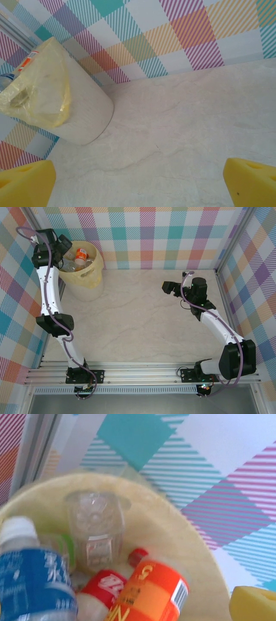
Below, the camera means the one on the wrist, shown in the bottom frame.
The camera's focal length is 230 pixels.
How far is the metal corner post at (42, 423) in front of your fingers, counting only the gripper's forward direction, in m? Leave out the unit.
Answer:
0.312
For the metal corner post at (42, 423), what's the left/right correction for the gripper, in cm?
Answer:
left: 10.8
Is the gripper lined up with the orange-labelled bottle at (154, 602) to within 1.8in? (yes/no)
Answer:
No
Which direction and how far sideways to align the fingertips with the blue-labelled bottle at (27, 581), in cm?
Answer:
left: 5.2
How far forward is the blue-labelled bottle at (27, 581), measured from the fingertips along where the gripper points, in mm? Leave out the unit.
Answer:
39
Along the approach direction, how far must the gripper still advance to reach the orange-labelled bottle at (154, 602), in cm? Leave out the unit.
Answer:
7.4
